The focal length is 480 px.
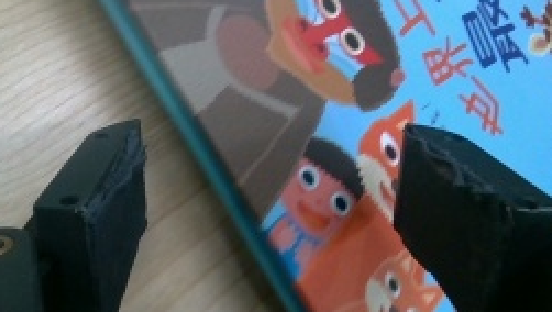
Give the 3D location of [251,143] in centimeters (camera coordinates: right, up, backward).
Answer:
(-0.5, 0.2, -9.0)

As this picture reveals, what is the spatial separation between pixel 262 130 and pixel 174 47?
2.3 centimetres

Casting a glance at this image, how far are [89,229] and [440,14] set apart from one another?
0.126 metres

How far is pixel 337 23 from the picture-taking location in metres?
0.124

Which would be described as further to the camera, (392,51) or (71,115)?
(392,51)

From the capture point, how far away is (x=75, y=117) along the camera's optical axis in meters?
0.102

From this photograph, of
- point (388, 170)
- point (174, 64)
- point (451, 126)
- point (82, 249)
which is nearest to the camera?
point (82, 249)

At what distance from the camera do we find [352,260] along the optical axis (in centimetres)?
9.5

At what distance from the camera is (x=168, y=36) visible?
86 millimetres

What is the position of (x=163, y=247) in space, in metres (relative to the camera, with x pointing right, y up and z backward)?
(-0.025, -0.021, -0.106)

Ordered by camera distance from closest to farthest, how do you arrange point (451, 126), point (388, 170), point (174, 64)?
1. point (174, 64)
2. point (388, 170)
3. point (451, 126)

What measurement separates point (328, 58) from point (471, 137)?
49 millimetres

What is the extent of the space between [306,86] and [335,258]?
3.5 centimetres

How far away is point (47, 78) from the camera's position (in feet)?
0.330

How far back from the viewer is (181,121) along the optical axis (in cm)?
8.8

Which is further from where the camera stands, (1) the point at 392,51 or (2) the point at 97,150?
(1) the point at 392,51

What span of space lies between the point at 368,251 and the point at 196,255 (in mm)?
39

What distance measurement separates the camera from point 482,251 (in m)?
0.072

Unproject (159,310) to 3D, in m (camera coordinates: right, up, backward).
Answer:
(-0.025, -0.034, -0.102)

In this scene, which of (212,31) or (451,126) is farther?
(451,126)

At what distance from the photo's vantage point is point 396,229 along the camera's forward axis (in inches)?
3.87

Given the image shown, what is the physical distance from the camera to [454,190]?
7.8 cm
